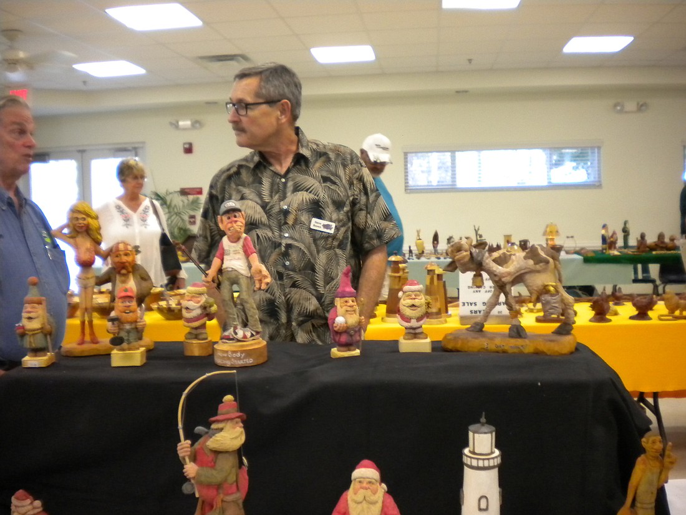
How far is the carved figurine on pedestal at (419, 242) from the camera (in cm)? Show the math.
Edge pixels: (418, 229), (420, 257)
Physical size ≈ 26.9 cm
Apparent size = sqrt((420 - 418)^2 + (257 - 229)^2) = 28 px
Focal length ≈ 600 px
Depth = focal length * physical size / apparent size = 600 * 26.9 / 28 = 576.4 cm
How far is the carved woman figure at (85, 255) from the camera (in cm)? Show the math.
Edge pixels: (69, 208), (98, 340)
Physical size ≈ 37.0 cm
Apparent size = sqrt((98 - 69)^2 + (340 - 208)^2) = 135 px
Depth = focal length * physical size / apparent size = 600 * 37.0 / 135 = 164.4 cm
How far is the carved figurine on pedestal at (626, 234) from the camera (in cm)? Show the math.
Edge pixels: (624, 220), (627, 248)
Physical size ≈ 32.6 cm
Apparent size = sqrt((627 - 624)^2 + (248 - 220)^2) = 28 px
Depth = focal length * physical size / apparent size = 600 * 32.6 / 28 = 698.6 cm
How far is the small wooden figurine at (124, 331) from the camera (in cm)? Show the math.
Edge pixels: (125, 286), (127, 366)
Physical size ≈ 20.1 cm
Apparent size = sqrt((127 - 125)^2 + (366 - 286)^2) = 80 px
Depth = focal length * physical size / apparent size = 600 * 20.1 / 80 = 150.8 cm
